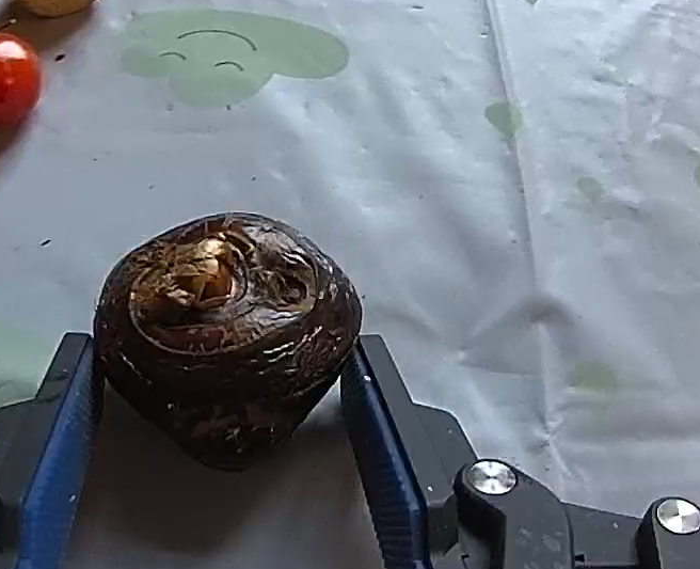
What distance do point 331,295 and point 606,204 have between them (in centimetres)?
8.8

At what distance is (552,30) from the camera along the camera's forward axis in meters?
0.20

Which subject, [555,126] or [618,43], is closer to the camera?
[555,126]

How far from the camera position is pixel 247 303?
0.358 feet

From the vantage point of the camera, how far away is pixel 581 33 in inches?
7.79

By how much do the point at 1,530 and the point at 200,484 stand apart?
0.177ft

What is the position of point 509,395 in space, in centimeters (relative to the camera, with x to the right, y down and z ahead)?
(3.4, 2.4, 13.6)

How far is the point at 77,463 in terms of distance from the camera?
0.318ft

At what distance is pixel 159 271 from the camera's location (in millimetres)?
111

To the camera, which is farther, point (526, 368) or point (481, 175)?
point (481, 175)

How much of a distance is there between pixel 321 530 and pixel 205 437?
30mm

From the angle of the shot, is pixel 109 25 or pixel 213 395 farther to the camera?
pixel 109 25

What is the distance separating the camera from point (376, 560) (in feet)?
0.38

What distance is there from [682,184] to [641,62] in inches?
1.95

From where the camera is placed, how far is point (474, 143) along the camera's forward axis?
171 mm

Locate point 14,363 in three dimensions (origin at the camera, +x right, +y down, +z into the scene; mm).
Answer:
(-72, 19, 130)

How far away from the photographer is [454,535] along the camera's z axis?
0.263 feet
